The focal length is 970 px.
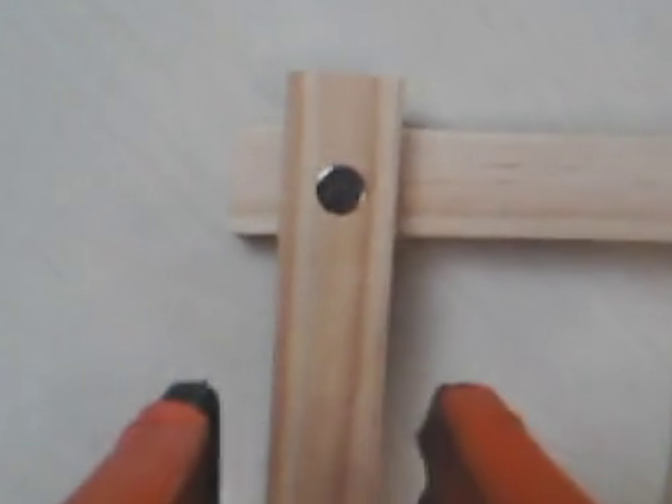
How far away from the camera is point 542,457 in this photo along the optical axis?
99 mm

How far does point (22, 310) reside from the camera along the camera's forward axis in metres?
0.159

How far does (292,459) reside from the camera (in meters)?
0.153

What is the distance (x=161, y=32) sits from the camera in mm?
154

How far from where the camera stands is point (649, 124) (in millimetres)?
169

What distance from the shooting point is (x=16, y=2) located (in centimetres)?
15.0

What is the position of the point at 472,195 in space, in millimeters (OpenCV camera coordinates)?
(22, -9, 157)

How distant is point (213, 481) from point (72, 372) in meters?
0.063

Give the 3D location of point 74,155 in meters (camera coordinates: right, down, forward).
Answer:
(-0.042, -0.015, 0.155)

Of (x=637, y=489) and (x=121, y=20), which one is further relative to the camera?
(x=637, y=489)

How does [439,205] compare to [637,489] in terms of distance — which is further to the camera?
[637,489]

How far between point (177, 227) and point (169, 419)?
0.061 m

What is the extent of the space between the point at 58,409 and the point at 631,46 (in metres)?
0.114

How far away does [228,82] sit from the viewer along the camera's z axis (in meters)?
0.157

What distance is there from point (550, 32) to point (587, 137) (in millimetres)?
20

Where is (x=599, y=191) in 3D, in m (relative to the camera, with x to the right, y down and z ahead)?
(0.043, -0.010, 0.159)

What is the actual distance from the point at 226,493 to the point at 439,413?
6.7 cm

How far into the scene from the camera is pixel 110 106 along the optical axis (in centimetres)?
15.5

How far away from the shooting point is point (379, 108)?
149 millimetres
